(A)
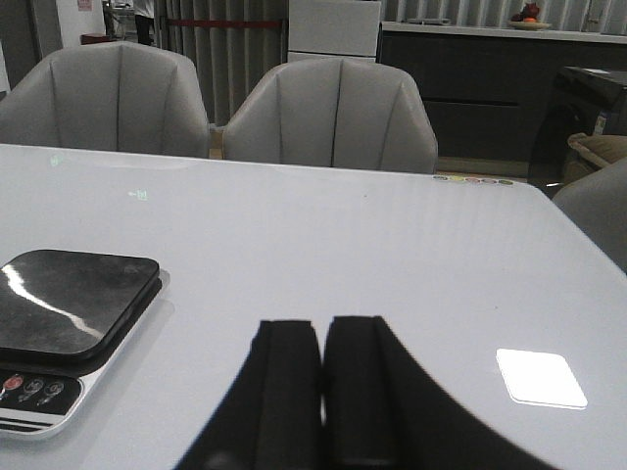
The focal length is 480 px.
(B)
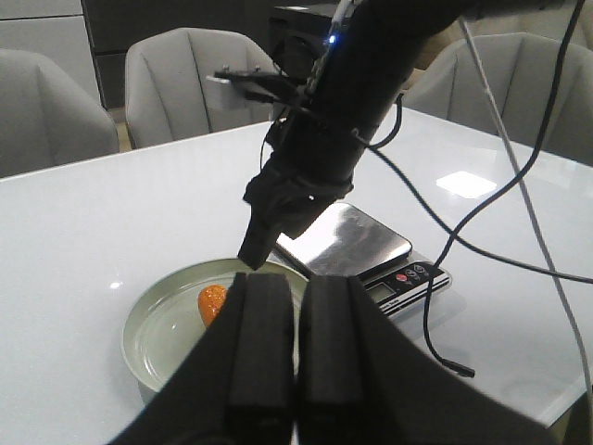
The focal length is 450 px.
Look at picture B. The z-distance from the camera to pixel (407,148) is 90.7 cm.
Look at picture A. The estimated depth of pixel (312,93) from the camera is 113.9 cm.
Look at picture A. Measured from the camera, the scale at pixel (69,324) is 36.4 cm away.
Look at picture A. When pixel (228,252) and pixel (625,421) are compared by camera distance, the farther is pixel (228,252).
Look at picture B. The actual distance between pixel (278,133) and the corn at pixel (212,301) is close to 19.4 cm.
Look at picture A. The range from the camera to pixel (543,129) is 201.5 cm.
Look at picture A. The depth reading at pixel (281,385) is 9.4 cm.
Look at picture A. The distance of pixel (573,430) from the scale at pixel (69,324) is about 37.4 cm.
